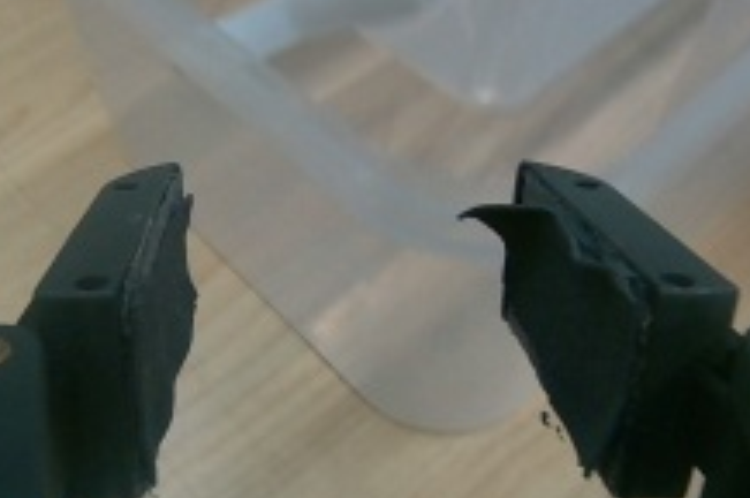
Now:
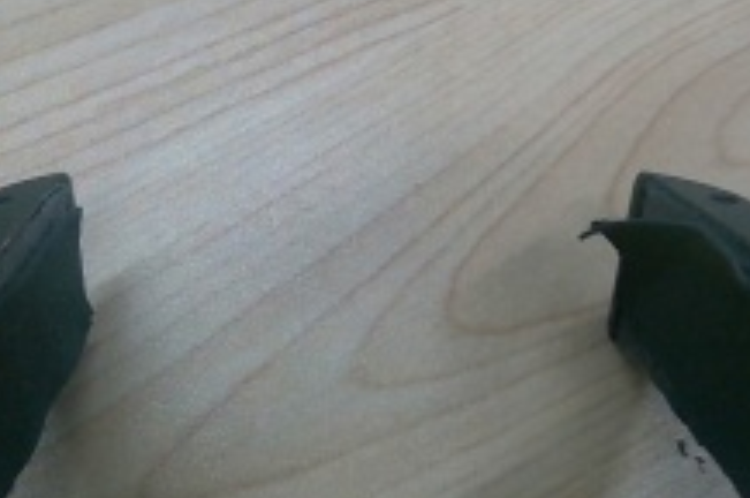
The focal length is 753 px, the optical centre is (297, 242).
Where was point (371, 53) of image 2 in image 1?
out of view
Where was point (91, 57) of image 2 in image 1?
out of view
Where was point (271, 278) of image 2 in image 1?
out of view
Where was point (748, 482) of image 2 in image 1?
on the gripper
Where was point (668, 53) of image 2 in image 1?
out of view
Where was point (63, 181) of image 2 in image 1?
on the gripper
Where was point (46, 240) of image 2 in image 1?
on the gripper
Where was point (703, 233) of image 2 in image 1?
on the gripper
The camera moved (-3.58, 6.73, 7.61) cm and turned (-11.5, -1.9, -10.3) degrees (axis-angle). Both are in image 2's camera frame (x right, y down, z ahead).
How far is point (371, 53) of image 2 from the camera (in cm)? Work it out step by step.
In image 1: out of view, so can't triangulate
Depth by eye ≈ 12.6 cm
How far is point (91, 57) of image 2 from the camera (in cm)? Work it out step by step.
In image 1: out of view, so can't triangulate
Depth by eye ≈ 12.5 cm
